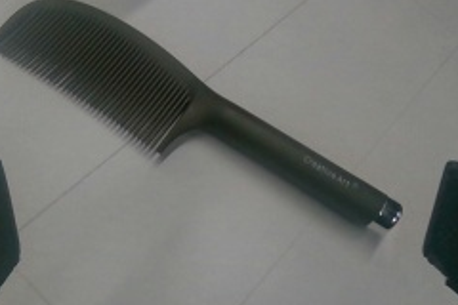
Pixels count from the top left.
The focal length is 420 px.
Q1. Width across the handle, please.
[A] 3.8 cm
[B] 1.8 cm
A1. B

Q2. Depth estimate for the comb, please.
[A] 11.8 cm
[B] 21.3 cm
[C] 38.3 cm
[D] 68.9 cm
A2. B

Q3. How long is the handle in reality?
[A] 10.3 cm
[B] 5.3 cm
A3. A

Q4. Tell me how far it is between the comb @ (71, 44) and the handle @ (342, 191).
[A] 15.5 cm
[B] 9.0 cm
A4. A

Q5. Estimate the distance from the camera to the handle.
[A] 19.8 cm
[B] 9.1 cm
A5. A

